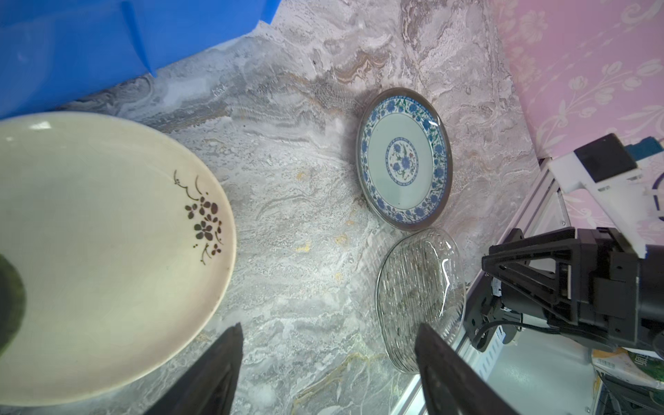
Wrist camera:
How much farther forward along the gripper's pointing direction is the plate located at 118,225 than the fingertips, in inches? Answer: Still 2.7 in.
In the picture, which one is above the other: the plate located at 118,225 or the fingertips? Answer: In the picture, the plate located at 118,225 is above the fingertips.
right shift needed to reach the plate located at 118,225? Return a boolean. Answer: false
